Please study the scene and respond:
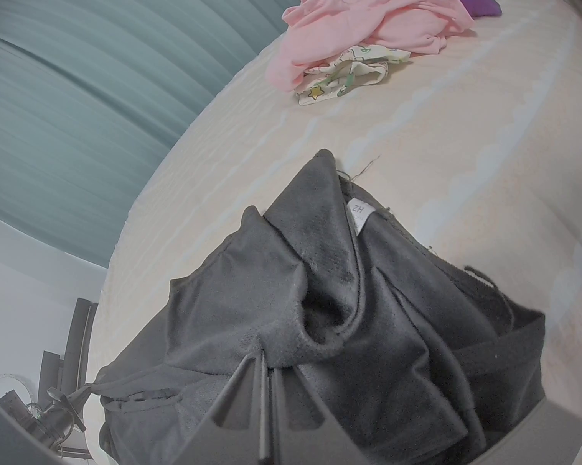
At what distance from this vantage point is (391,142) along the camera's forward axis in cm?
13.7

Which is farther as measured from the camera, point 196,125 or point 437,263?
point 196,125

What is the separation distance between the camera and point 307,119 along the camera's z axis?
219 mm

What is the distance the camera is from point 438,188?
10.4 centimetres

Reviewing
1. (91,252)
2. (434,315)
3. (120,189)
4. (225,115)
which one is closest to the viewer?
(434,315)

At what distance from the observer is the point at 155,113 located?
105.5cm

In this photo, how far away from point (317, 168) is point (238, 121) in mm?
323

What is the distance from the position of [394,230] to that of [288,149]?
0.154 metres

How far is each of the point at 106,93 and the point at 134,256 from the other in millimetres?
1297

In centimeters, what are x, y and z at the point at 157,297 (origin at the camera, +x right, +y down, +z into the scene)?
(-20.0, 9.6, 24.9)

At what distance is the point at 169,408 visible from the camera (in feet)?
0.387

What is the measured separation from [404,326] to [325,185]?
0.094 metres

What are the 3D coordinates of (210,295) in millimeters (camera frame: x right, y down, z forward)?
(-68, 54, 155)

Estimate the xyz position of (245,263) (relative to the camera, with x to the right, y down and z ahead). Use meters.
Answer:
(-0.035, 0.024, 0.150)

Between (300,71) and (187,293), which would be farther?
(300,71)

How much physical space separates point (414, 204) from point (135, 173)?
178.9cm

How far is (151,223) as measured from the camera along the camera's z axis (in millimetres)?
471

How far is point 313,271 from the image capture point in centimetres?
11.4

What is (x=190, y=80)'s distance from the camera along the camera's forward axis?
1020mm

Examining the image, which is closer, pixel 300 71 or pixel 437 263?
pixel 437 263

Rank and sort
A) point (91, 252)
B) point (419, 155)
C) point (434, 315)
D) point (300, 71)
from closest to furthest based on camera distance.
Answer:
1. point (434, 315)
2. point (419, 155)
3. point (300, 71)
4. point (91, 252)

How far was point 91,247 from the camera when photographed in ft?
4.879

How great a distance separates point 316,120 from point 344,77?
6.4 cm
